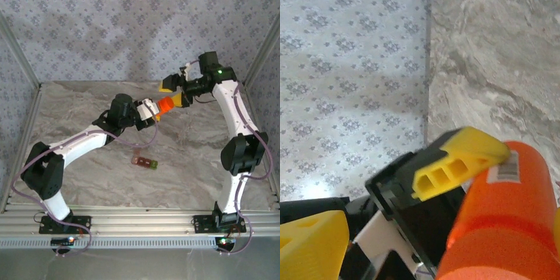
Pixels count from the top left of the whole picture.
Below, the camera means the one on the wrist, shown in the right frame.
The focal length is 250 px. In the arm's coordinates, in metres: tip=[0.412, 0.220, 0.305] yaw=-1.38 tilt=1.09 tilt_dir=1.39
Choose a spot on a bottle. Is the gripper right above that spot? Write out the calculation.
Bottle: at (511, 222)
Going straight down, the gripper lands at: (493, 208)
Offset right in the image ≈ 0.011 m
Offset up in the image ≈ -0.001 m
Image right, in the arm's axes = (cos(yaw), sin(yaw)) = (cos(-1.38), sin(-1.38)) = (0.190, -0.982)
Image up, in the arm's axes = (-sin(yaw), cos(yaw)) = (0.982, 0.190)
Move = offset right × image right + offset up × image up = 0.011 × (0.190, -0.982) + (-0.001) × (0.982, 0.190) = (0.001, -0.011) m
Goal = tip + move = (0.412, 0.220) + (0.001, -0.011) = (0.413, 0.209) m
Distance to move = √(0.001² + (-0.011)²) = 0.011 m
Lined up (within 0.02 m)? 0.011 < 0.02, so yes
